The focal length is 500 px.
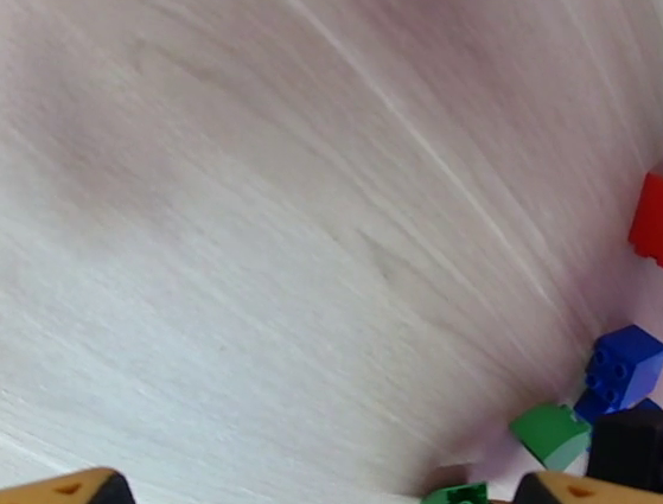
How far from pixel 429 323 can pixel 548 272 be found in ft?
0.212

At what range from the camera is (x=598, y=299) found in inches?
9.27

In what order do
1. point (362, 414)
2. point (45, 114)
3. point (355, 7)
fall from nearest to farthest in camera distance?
1. point (45, 114)
2. point (355, 7)
3. point (362, 414)

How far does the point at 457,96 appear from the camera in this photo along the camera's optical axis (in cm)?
16.3

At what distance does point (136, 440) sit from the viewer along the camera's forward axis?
6.56 inches

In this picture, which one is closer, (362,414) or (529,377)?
(362,414)

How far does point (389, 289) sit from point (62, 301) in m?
0.114

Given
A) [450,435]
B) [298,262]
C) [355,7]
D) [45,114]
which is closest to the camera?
[45,114]

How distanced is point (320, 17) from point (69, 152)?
0.084 meters

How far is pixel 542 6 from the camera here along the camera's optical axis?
0.162 metres

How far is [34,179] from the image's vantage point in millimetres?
124

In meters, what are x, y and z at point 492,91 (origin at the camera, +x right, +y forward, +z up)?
(0.059, 0.168, 0.058)

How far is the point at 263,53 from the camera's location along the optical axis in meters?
0.136

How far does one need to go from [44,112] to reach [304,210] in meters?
0.087

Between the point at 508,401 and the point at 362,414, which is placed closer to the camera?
the point at 362,414

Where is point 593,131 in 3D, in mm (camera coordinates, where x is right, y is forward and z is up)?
(117, 193, 54)

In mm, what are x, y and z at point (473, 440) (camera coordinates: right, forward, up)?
(74, 237, -97)

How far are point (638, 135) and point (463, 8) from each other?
4.86 inches

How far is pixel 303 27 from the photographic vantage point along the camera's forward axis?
0.137m

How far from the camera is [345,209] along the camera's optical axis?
0.164 meters

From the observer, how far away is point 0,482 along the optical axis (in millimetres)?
151

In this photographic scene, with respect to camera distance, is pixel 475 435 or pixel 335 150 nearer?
pixel 335 150
